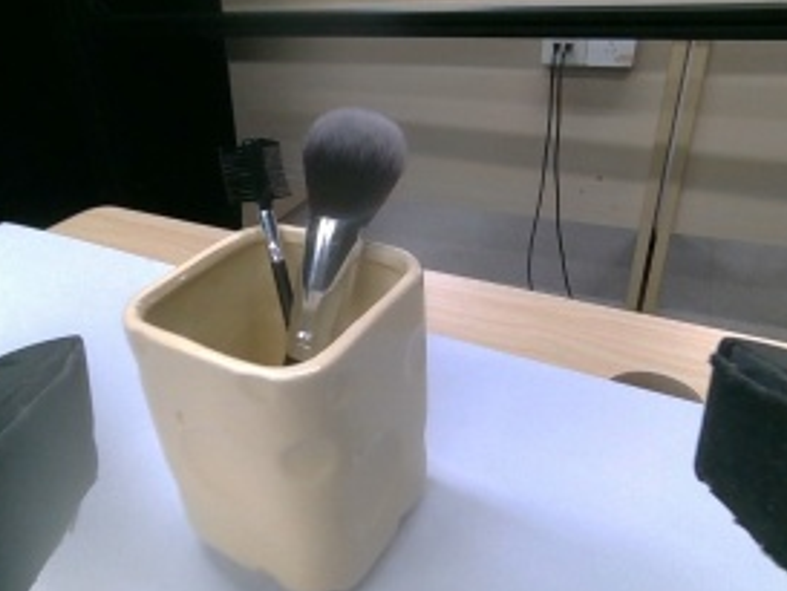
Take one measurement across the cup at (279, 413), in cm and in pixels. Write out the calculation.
Physical span ~ 9.7 cm
Endpoints: (151, 413), (425, 413)
Apparent span = 425 - 151 = 274 px
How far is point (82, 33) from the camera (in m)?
1.31
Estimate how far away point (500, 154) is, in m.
1.41
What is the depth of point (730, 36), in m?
0.80
